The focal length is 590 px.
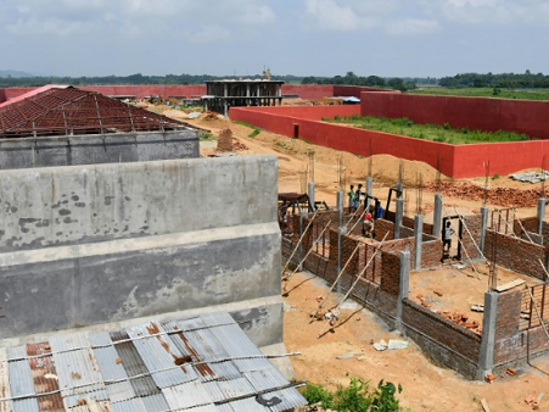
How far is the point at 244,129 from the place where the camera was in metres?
46.3

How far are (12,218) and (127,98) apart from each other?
6431 centimetres

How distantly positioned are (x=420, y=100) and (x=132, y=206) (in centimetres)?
4313

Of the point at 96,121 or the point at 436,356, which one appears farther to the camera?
the point at 96,121

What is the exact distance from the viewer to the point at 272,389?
7.51 metres

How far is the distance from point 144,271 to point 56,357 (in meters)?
1.97

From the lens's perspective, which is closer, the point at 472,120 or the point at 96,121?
the point at 96,121

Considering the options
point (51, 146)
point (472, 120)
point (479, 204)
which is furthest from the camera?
point (472, 120)

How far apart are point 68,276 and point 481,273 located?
36.7 ft

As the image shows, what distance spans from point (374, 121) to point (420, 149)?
71.8 feet

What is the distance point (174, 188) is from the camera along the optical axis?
9461 millimetres

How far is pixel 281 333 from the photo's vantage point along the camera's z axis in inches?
421

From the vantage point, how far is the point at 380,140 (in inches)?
1277

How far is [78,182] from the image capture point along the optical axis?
8.76 metres

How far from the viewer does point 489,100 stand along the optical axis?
42.0 m

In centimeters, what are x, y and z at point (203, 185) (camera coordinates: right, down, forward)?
(-115, -33, 968)

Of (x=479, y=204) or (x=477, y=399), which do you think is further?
(x=479, y=204)

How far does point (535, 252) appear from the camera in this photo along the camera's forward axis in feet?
50.2

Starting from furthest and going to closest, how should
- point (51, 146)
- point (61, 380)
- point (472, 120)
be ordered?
point (472, 120) > point (51, 146) > point (61, 380)

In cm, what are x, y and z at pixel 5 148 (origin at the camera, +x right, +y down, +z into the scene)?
(-575, -124, 1266)

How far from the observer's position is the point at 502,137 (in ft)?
128

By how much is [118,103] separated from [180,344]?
9.86 metres

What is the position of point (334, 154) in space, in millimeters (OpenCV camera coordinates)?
(3593, -3117, 35733)
